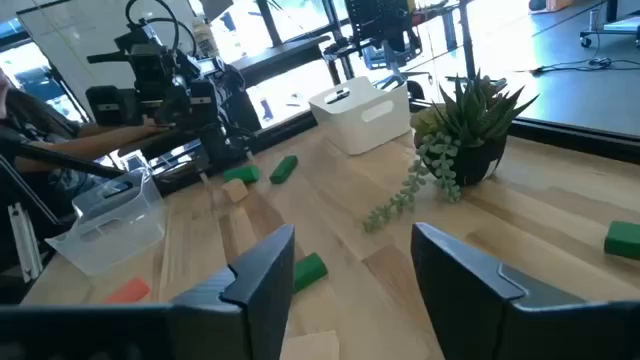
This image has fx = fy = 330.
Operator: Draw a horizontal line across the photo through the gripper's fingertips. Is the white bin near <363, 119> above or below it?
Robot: above
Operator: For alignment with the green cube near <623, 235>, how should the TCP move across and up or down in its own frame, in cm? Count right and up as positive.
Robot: (21.9, -7.2)
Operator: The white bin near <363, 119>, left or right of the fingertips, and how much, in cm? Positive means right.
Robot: 4.9
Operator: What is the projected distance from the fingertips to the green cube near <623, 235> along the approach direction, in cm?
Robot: 12.2
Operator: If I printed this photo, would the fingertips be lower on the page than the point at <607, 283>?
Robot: no
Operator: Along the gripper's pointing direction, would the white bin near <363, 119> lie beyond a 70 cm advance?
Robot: no
